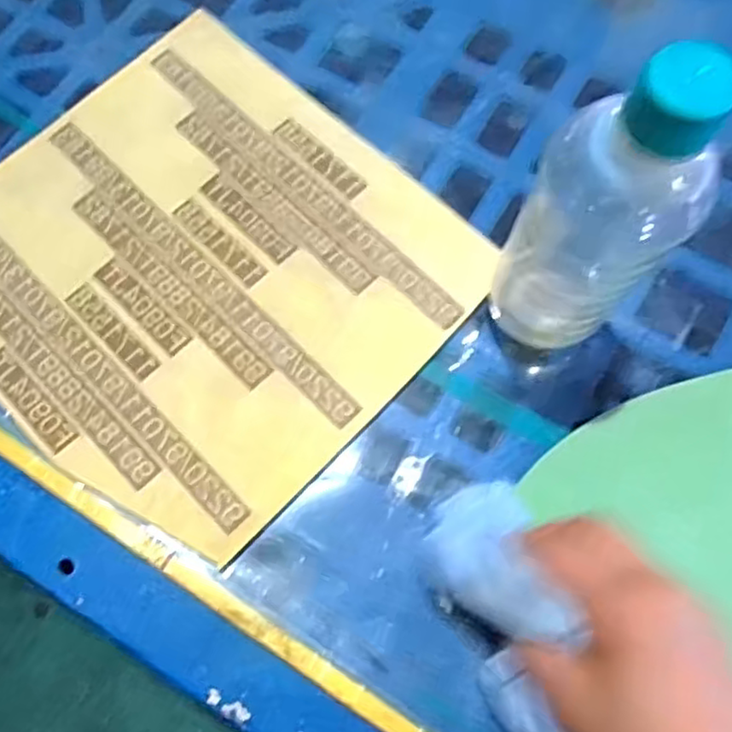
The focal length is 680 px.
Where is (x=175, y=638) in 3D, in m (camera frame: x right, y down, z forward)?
(-0.094, 0.135, 0.325)

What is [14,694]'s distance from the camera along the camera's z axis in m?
0.57

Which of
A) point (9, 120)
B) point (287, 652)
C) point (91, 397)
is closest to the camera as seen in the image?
point (287, 652)

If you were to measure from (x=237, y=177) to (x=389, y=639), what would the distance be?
271 mm

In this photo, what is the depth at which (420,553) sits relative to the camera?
0.34 meters

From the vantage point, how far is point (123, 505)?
33.6 cm

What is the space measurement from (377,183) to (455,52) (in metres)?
0.11

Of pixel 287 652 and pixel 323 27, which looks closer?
pixel 287 652

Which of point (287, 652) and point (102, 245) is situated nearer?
point (287, 652)

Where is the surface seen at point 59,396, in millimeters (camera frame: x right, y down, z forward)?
(-165, 16, 352)

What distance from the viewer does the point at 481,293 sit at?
1.254ft

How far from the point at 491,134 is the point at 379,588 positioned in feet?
0.91

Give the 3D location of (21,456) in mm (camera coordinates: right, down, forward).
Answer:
(-182, 48, 343)

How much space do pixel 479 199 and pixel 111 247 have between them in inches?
8.63

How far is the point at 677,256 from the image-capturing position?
395mm

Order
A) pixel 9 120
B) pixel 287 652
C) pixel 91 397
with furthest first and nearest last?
pixel 9 120 > pixel 91 397 > pixel 287 652

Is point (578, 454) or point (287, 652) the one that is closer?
point (287, 652)

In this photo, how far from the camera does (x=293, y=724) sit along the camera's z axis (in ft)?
1.03

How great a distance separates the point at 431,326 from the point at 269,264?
98 millimetres

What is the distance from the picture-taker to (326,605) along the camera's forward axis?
13.04 inches

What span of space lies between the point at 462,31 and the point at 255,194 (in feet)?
0.58

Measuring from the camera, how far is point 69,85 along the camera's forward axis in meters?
0.42

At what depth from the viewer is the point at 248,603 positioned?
32.6 centimetres
